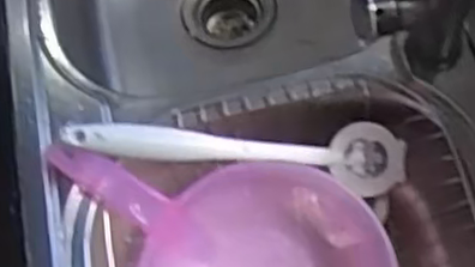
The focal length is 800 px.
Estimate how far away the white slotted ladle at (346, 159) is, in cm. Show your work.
Endpoints: (66, 143), (405, 143)
Actual size ≈ 28.9 cm
Size in pixels = 405 - 66 = 339 px
Distance from the camera = focal length × actual size / size in pixels = 800 × 28.9 / 339 = 68.2 cm
